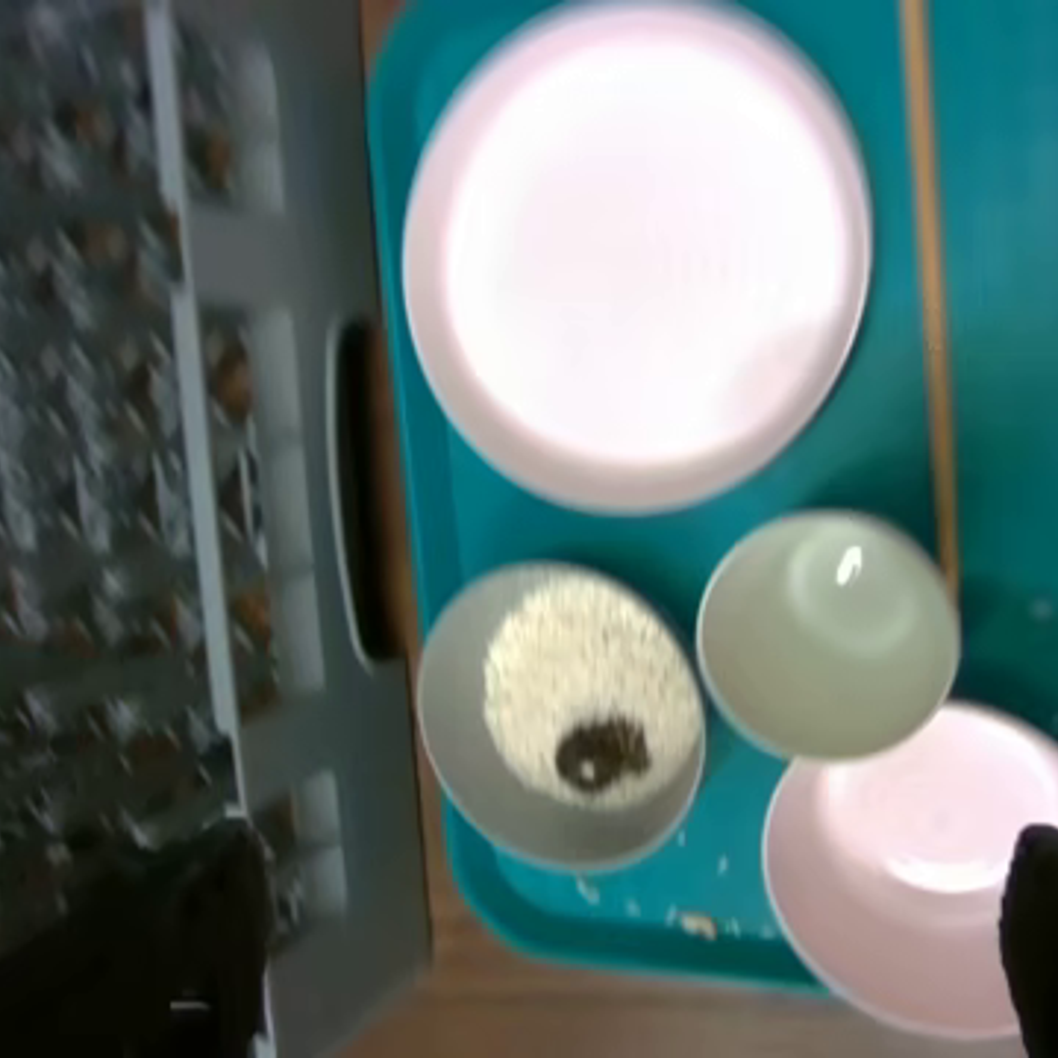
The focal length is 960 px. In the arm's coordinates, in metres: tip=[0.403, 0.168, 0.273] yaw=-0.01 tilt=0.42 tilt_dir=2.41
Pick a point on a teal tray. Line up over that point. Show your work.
Teal tray: at (1041, 60)
Spot straight below the gripper: (848, 545)
Error right in the picture ≈ 0.048 m
Error up in the picture ≈ 0.153 m
Picture right, in the arm's axes = (cos(yaw), sin(yaw)) = (cos(-0.01), sin(-0.01)) = (1.000, -0.010)
Picture up, in the arm's axes = (-sin(yaw), cos(yaw)) = (0.010, 1.000)
Move = error right × picture right + error up × picture up = 0.048 × (1.000, -0.010) + 0.153 × (0.010, 1.000) = (0.050, 0.153) m
Goal = tip + move = (0.403, 0.168) + (0.050, 0.153) = (0.453, 0.321) m
Distance to move = √(0.050² + 0.153²) = 0.161 m
Already lined up (within 0.02 m)? 0.161 ≥ 0.02, so no
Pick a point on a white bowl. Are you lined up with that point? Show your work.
White bowl: at (636, 251)
Spot straight below the gripper: (848, 545)
Error right in the picture ≈ -0.093 m
Error up in the picture ≈ 0.095 m
Picture right, in the arm's axes = (cos(yaw), sin(yaw)) = (cos(-0.01), sin(-0.01)) = (1.000, -0.010)
Picture up, in the arm's axes = (-sin(yaw), cos(yaw)) = (0.010, 1.000)
Move = error right × picture right + error up × picture up = -0.093 × (1.000, -0.010) + 0.095 × (0.010, 1.000) = (-0.092, 0.096) m
Goal = tip + move = (0.403, 0.168) + (-0.092, 0.096) = (0.311, 0.264) m
Distance to move = √((-0.092)² + 0.096²) = 0.133 m
Lined up (within 0.02 m)? 0.133 ≥ 0.02, so no
